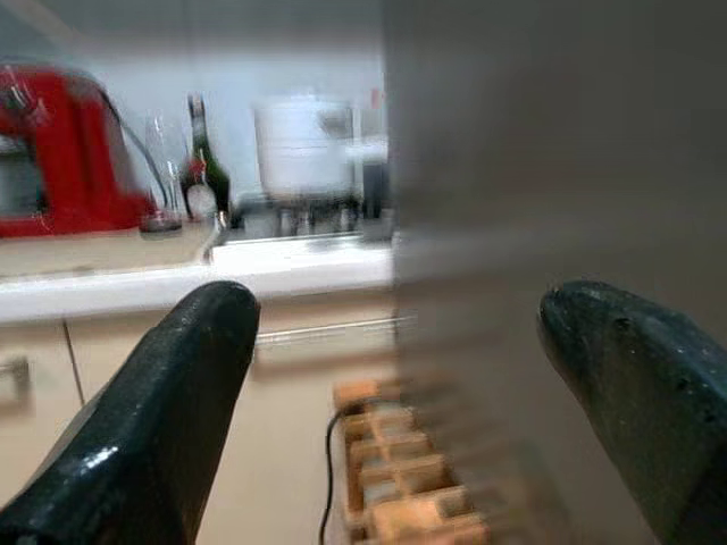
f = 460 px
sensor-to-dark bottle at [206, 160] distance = 932 mm
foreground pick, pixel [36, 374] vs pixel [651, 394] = pixel [651, 394]
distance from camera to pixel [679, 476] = 66 mm
